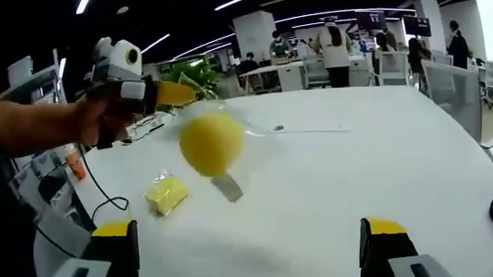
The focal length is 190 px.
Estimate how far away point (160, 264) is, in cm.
25.0
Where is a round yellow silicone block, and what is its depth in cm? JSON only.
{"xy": [213, 138], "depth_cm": 20.8}
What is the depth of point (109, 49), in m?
0.195
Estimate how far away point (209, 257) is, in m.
0.258
